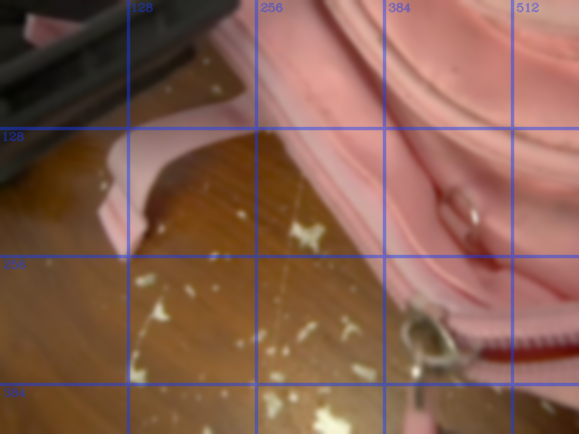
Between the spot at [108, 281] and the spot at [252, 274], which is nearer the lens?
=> the spot at [252, 274]
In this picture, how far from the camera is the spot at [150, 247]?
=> 22.7 centimeters
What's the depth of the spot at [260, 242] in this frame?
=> 20.4 centimeters
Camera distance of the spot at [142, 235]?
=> 22.3 centimeters
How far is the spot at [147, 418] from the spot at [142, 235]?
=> 6.9 centimeters
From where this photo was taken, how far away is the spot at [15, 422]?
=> 23.6 centimeters
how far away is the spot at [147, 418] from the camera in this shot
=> 20.8 centimeters
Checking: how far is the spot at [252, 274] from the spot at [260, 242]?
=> 1.3 centimeters
